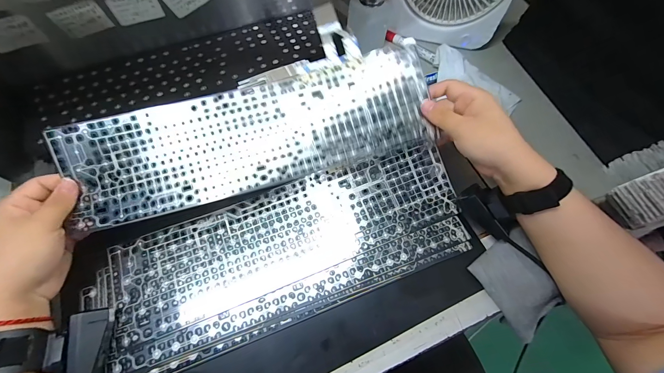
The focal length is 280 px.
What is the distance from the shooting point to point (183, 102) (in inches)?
12.96

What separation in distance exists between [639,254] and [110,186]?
570 millimetres

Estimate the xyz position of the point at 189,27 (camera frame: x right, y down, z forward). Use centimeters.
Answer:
(-23.8, -26.5, 47.1)

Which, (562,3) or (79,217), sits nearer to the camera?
(79,217)

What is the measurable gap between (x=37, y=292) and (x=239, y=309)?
185 millimetres

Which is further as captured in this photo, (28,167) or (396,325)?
(28,167)

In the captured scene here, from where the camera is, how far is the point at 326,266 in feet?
1.109

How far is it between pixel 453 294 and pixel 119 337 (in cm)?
37.3

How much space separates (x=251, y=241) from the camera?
0.348 m

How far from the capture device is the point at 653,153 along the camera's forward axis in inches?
14.78

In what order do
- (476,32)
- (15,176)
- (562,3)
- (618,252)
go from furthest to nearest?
(476,32) → (562,3) → (15,176) → (618,252)

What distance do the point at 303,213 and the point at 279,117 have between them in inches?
4.90

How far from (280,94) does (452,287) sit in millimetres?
312

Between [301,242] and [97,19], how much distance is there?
41.5 cm

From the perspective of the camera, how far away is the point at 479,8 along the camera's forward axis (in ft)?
1.517

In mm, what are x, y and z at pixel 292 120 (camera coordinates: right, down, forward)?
(-48, -81, 346)

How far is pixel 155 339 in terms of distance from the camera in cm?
29.9

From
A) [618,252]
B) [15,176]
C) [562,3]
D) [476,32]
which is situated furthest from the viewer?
[476,32]

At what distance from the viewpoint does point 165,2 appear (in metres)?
0.400

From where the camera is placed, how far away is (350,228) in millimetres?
359

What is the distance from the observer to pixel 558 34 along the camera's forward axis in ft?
1.443

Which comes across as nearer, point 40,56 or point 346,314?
point 346,314

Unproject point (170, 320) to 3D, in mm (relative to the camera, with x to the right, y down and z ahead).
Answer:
(-177, 147, 308)
